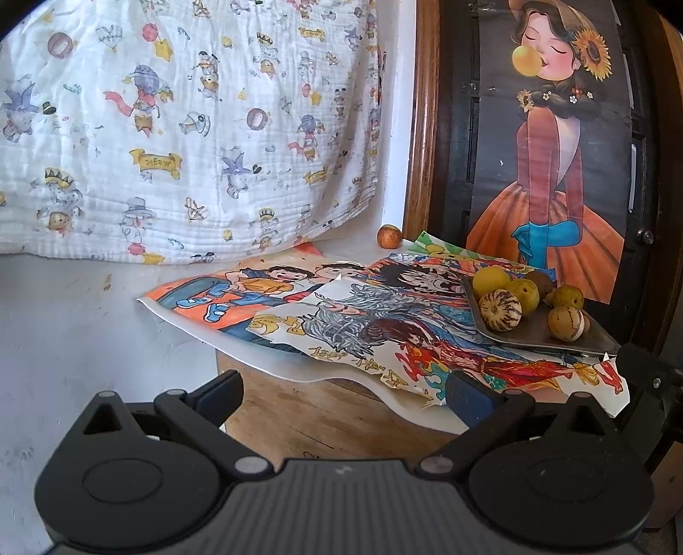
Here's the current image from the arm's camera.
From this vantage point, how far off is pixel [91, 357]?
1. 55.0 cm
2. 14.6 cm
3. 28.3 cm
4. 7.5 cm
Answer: 3
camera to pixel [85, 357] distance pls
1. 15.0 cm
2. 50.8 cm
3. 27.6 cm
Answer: 3
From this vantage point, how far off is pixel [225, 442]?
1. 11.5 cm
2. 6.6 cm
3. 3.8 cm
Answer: 2
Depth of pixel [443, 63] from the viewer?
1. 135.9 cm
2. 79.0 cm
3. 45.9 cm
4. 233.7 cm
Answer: 2
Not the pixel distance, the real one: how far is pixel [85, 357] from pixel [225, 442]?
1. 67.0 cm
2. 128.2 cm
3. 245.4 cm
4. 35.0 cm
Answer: 4
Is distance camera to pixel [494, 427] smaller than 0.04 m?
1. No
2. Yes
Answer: 1
